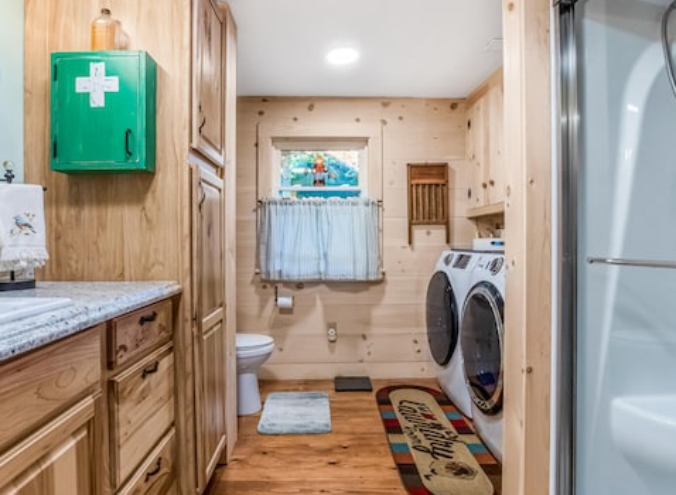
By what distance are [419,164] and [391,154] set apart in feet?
0.76

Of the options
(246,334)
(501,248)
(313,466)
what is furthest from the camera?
(246,334)

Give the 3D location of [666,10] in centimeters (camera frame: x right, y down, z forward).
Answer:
(106, -77, 141)

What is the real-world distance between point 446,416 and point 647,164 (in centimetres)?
172

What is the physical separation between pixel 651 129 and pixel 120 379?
1.83 m

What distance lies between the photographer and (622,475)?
4.69ft

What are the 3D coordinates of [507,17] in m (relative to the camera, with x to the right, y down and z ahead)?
(0.62, -0.85, 1.56)

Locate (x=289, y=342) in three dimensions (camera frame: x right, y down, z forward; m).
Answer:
(-0.39, 0.74, 3.16)

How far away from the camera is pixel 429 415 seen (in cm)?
254

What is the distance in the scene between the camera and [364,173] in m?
3.29

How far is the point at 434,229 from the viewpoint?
326cm

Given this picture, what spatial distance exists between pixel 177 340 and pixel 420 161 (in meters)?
2.40

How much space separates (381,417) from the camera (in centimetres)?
249

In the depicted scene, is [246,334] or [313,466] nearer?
[313,466]

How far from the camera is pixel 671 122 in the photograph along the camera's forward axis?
1.43 m

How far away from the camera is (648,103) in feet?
4.78

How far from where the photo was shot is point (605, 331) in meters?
1.48

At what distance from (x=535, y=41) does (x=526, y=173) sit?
0.46 metres

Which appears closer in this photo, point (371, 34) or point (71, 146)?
point (71, 146)

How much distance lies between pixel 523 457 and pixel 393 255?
1.90 metres

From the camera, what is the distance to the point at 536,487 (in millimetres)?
1482

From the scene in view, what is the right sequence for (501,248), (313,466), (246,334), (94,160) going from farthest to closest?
(246,334)
(501,248)
(313,466)
(94,160)

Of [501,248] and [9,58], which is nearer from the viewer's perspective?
[9,58]
